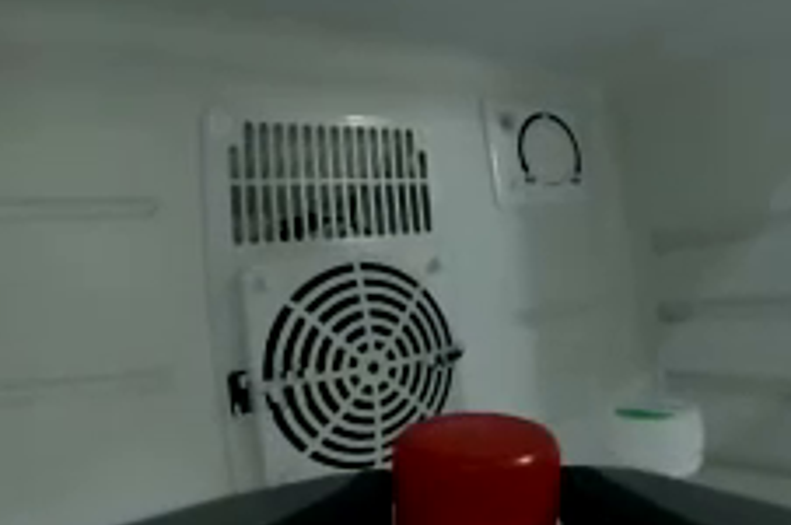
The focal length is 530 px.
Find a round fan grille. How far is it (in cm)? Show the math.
Pixel: (362, 355)
Edges: (284, 434), (427, 291)
Span in the image = √((427 - 284)² + (434 - 291)²) = 202 px
Physical span ≈ 8.0 cm
Distance = focal length · physical span / span in the image = 530 · 8.0 / 202 = 21.0 cm
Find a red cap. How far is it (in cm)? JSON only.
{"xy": [477, 481], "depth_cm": 9.0}
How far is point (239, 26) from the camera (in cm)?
18.6
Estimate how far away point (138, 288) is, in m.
0.164
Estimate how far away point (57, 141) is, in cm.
15.3
